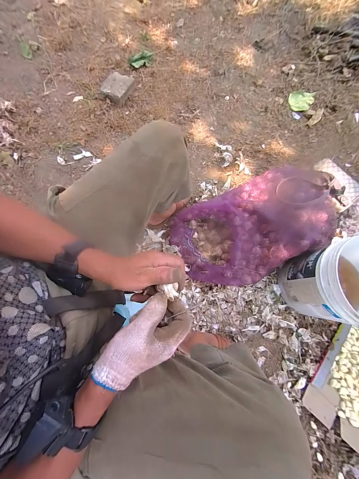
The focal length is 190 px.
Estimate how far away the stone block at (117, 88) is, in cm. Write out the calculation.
Endpoints: (126, 75), (111, 101)
Real span ≈ 15.8 cm
Apparent span = √((126 − 111)² + (101 − 75)²) = 30 px
Distance = focal length × real span ÷ apparent span = 190 × 15.8 ÷ 30 = 100.1 cm
